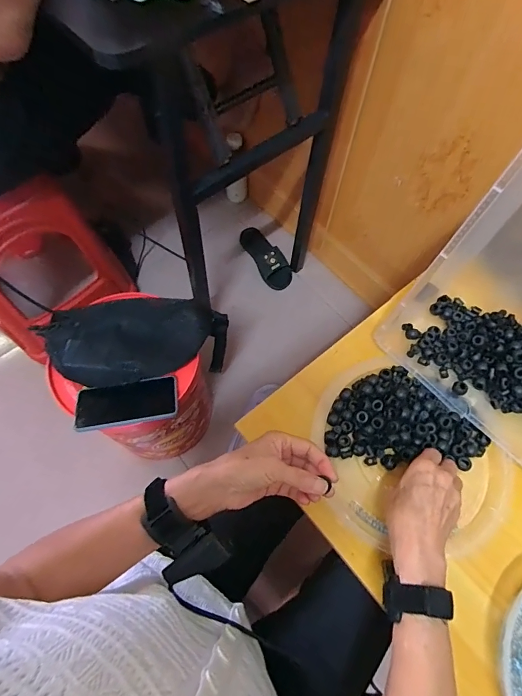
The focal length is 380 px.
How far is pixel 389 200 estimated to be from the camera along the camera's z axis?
84.4cm

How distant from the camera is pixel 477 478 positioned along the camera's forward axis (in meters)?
0.46

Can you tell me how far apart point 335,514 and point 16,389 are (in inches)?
44.02

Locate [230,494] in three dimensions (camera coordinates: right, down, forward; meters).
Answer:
(-0.029, 0.140, 0.365)

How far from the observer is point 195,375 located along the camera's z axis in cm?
67.7

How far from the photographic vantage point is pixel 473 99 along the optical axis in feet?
1.97

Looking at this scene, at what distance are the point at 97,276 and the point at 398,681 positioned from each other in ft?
3.16

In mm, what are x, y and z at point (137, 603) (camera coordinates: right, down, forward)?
(-95, 197, 295)

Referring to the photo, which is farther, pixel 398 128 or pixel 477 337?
pixel 398 128

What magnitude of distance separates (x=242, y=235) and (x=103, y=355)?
73.2 cm

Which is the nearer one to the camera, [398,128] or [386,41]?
[386,41]

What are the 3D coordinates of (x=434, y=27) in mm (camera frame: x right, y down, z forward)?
(268, -492, 587)

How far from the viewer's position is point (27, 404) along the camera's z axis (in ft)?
4.05

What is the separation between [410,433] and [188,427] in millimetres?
485

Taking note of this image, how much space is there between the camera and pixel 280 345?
1109 mm

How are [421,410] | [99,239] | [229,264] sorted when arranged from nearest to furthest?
[421,410] → [99,239] → [229,264]

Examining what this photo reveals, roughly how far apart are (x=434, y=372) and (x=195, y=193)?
0.47m

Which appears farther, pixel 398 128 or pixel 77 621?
pixel 398 128

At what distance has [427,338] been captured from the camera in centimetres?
51.0

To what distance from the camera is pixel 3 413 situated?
1210 millimetres

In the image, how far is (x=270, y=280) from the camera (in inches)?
45.15

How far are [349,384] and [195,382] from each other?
30.2cm

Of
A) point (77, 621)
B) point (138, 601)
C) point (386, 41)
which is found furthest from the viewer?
point (386, 41)
